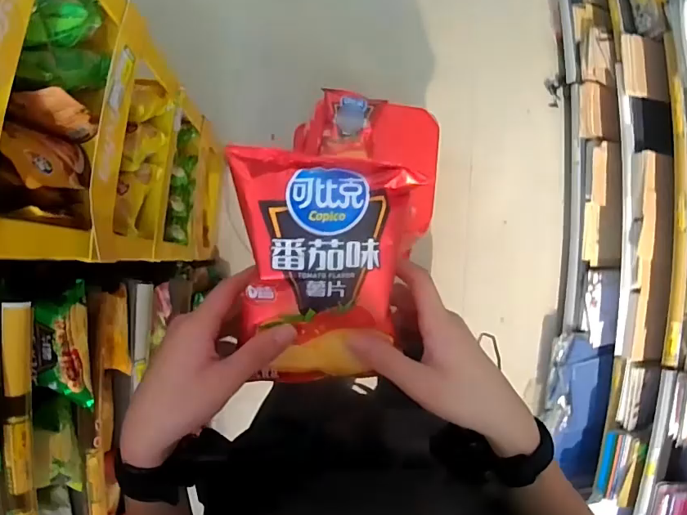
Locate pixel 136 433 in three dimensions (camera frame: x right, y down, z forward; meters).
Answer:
(-0.146, 0.130, 0.323)

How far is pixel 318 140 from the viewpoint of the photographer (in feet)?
3.33

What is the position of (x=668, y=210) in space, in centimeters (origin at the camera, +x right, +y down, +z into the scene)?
(92.2, -10.0, 120.5)

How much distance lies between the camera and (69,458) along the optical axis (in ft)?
1.75

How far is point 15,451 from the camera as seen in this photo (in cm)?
38.7

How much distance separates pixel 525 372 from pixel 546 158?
757 mm

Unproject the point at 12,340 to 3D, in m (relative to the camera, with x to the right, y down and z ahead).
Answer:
(-0.302, 0.088, 0.386)

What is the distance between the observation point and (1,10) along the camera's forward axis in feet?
0.97

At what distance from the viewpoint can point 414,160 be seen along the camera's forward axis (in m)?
1.06

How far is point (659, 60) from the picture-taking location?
1.21 metres

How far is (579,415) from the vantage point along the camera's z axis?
56.48 inches

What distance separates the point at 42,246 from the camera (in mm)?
446

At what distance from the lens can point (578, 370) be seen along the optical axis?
1434mm

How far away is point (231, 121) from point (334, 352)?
138.2 cm
